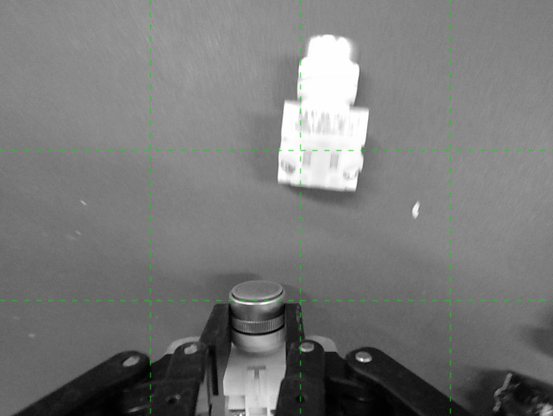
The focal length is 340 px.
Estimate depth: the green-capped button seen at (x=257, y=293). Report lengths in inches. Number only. 6.2
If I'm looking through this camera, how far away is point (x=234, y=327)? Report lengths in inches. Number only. 6.1
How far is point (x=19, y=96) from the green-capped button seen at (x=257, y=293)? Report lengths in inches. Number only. 6.4
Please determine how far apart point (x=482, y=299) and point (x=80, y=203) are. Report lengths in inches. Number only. 8.8
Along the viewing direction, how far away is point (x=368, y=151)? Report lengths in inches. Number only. 6.7
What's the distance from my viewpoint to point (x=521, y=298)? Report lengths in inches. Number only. 6.9
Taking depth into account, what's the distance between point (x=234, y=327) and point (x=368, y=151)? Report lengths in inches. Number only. 4.2
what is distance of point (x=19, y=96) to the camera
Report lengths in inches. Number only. 6.9
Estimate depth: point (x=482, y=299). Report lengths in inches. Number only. 7.0
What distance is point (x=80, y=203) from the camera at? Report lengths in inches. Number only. 7.2
